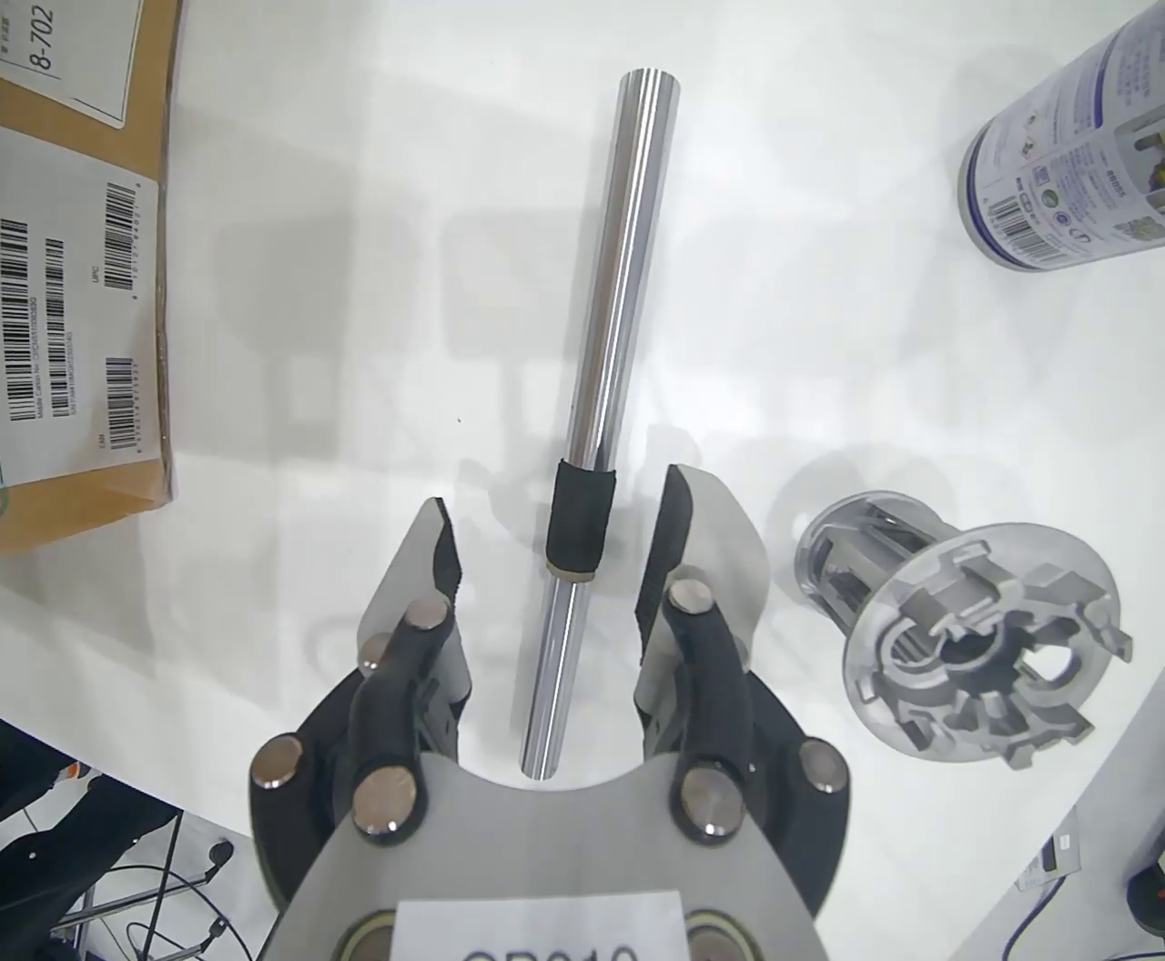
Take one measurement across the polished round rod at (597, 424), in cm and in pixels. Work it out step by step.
Physical size: about 1.6 cm
Endpoints: (568, 420), (619, 428)
Apparent size = sqrt((619 - 568)^2 + (428 - 420)^2) = 52 px
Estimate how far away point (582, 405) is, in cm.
13.5
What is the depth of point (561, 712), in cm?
16.5
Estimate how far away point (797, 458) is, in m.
0.136
